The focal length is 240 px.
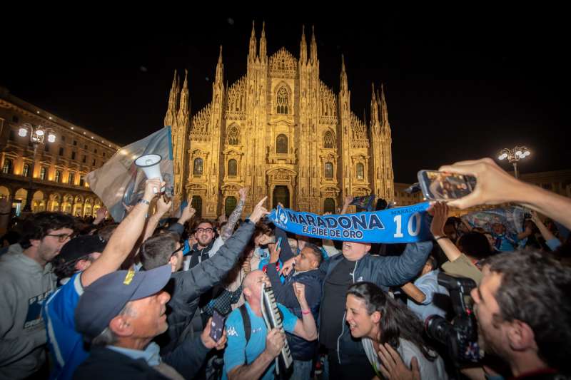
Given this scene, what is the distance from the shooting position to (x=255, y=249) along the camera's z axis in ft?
19.0

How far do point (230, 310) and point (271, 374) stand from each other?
1.48 metres

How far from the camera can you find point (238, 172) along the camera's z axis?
2459 cm

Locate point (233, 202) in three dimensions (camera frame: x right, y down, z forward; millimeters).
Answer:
(-5334, 1306, 24172)

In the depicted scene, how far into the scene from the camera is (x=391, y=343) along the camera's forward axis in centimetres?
196

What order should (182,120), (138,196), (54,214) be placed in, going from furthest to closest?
(182,120), (138,196), (54,214)

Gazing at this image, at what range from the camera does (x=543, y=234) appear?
149 inches

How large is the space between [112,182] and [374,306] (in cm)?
416

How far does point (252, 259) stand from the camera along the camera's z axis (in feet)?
16.9

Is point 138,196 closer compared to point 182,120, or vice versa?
point 138,196

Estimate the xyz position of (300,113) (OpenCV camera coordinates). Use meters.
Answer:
(1.60, -8.05, 24.83)

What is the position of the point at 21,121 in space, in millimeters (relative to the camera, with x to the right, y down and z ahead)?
(-29980, -7768, 26953)

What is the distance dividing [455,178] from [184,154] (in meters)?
25.1

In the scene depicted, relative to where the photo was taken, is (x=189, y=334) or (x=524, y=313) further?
(x=189, y=334)

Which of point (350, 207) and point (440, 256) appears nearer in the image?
point (440, 256)

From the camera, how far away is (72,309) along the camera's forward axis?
5.21 feet

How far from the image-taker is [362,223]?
3355 millimetres

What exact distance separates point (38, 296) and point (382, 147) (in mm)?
27674

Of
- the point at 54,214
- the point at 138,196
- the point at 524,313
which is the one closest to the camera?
the point at 524,313

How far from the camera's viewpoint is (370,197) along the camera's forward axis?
5.54 m

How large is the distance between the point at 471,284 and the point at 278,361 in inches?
72.2

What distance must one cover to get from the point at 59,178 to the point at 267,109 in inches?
1199

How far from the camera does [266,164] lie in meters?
24.8
